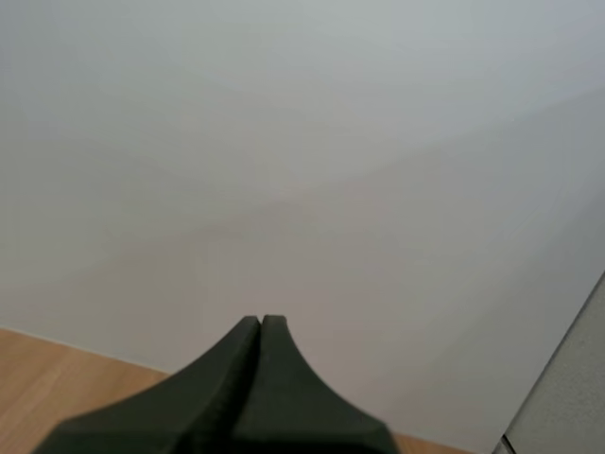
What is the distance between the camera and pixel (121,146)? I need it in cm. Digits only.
41.2
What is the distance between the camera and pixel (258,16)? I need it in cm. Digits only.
37.9
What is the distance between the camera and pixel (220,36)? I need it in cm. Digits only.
38.2
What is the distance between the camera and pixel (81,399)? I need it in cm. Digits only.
48.5
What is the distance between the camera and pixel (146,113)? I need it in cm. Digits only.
40.2
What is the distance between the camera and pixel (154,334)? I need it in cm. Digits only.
49.4
